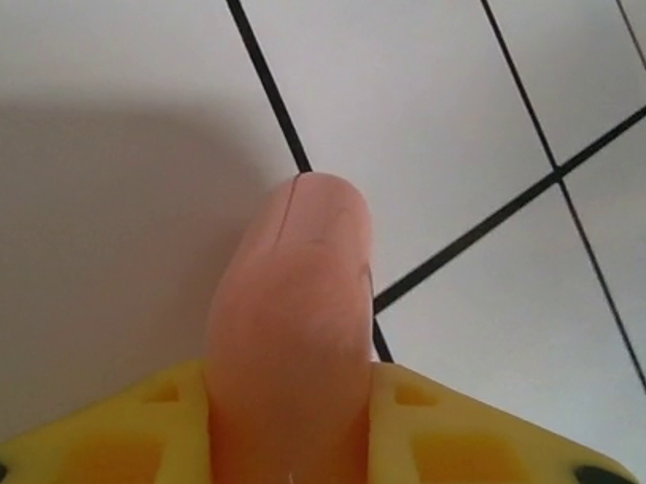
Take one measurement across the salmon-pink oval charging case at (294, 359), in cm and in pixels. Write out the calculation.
True size: about 2.1 cm
Edge pixels: (206, 359), (373, 359)
Size in pixels = 373 - 206 = 167 px
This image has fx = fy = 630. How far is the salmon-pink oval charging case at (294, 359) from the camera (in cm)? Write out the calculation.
Distance from the camera = focal length * true size / size in pixels = 630 * 2.1 / 167 = 7.9 cm
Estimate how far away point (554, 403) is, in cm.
17.8
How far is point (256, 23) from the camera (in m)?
0.148
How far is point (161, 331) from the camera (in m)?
0.117
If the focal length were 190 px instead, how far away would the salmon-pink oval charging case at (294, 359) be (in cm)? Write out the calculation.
Distance from the camera = focal length * true size / size in pixels = 190 * 2.1 / 167 = 2.4 cm
